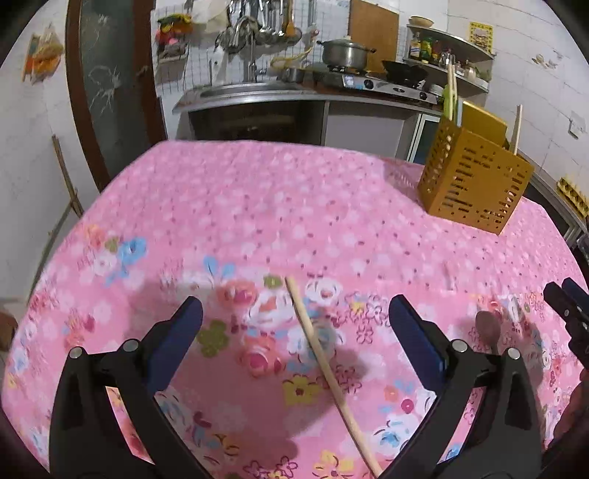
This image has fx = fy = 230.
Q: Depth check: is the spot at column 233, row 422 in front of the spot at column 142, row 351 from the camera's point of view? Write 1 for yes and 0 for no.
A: 0
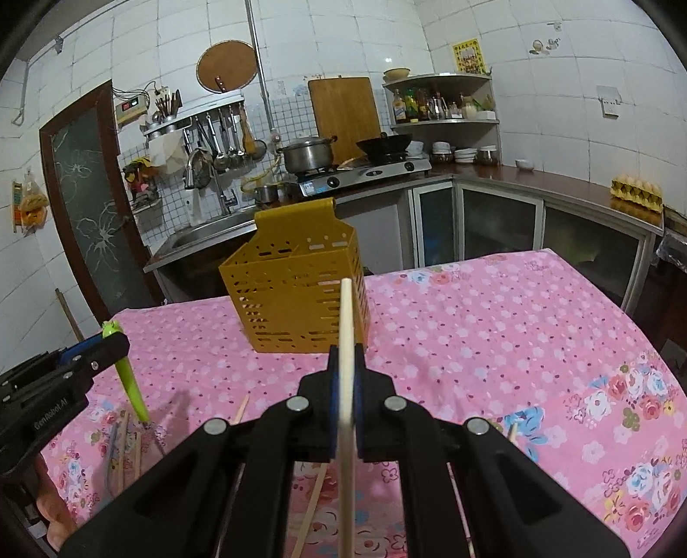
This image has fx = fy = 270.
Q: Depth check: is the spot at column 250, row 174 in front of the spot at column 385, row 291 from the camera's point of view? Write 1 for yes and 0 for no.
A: 0
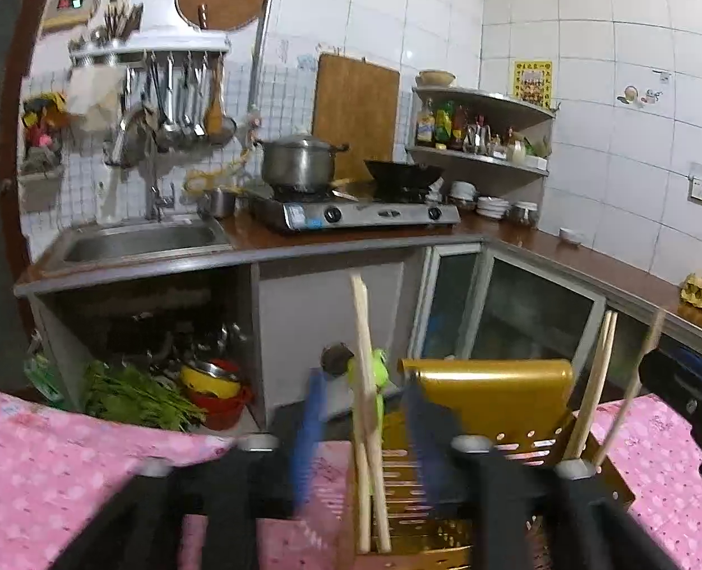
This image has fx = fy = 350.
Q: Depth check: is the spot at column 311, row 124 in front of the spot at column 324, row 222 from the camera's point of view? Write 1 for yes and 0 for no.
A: 0
